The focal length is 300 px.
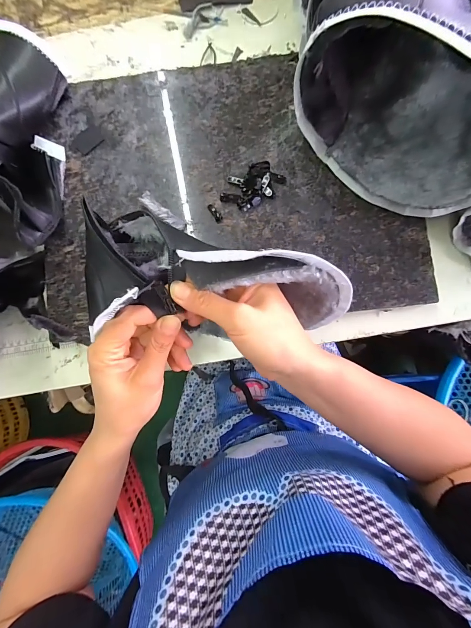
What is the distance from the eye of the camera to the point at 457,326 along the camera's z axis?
0.392 metres

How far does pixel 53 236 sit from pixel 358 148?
39.9cm

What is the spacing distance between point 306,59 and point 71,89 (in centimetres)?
31.6

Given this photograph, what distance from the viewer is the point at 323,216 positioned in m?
0.381

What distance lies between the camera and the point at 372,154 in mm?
350

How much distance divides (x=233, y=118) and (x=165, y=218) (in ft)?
0.540

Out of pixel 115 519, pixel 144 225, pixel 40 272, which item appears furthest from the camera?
pixel 115 519

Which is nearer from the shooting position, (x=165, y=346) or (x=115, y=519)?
(x=165, y=346)

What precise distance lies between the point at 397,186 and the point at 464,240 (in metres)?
0.115

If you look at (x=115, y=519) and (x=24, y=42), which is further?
(x=115, y=519)

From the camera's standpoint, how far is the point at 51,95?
0.385 metres

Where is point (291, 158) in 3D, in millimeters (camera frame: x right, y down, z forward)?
(73, -201, 387)

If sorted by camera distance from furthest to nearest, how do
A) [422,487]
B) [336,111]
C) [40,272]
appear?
[40,272] → [336,111] → [422,487]

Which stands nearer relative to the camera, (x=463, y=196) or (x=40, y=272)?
(x=463, y=196)

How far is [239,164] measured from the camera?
1.279 feet

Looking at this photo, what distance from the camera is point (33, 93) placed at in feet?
1.230

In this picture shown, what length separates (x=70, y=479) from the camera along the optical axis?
0.269 meters

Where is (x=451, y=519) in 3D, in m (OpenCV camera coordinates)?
(0.173, 0.165, 0.239)

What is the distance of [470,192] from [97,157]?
1.466 ft

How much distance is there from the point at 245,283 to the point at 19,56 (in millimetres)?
435

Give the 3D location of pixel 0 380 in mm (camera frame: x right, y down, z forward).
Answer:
(-322, 91, 408)

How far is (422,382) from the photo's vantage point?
66.4 centimetres

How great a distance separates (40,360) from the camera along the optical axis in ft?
1.324
